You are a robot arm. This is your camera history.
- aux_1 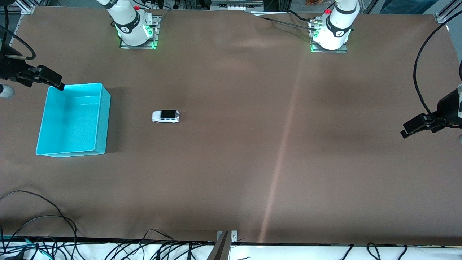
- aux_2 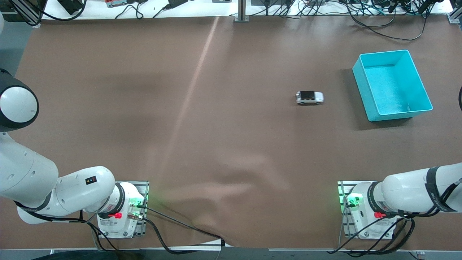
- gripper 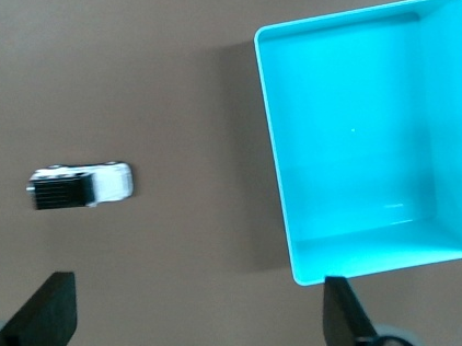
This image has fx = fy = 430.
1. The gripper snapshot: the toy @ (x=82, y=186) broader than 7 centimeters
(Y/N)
N.
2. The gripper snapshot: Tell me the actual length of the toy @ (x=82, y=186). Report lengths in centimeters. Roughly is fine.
I make the toy @ (x=82, y=186) about 14 centimeters.
